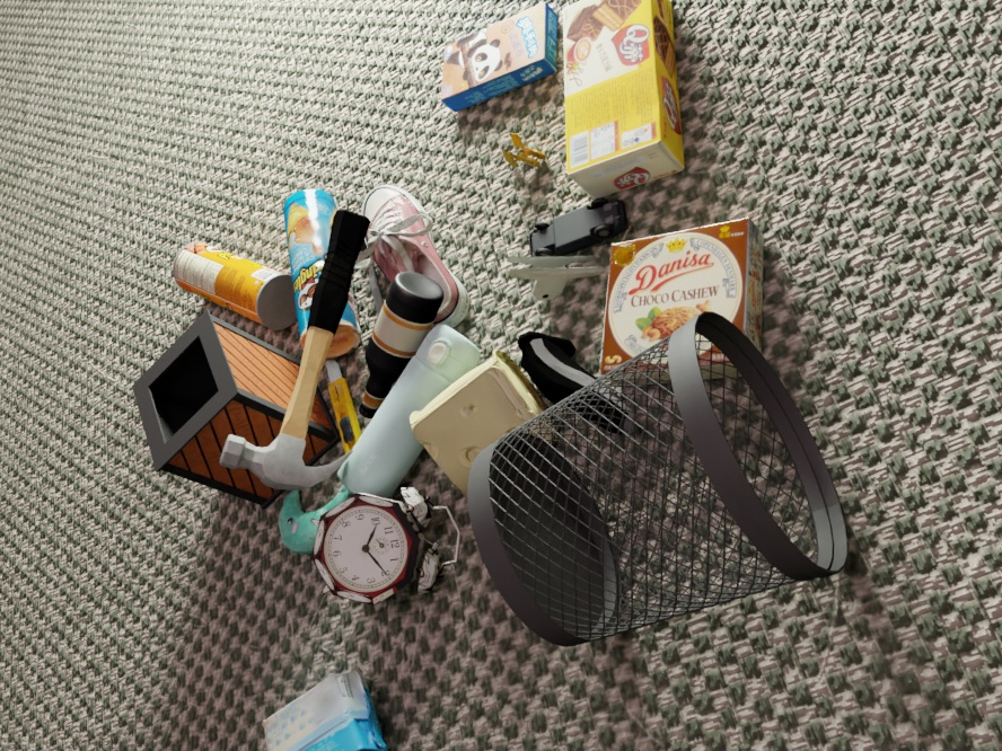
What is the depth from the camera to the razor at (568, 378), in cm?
102.5
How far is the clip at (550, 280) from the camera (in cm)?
110.0
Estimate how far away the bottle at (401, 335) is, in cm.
116.7
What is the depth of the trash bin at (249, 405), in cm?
124.2
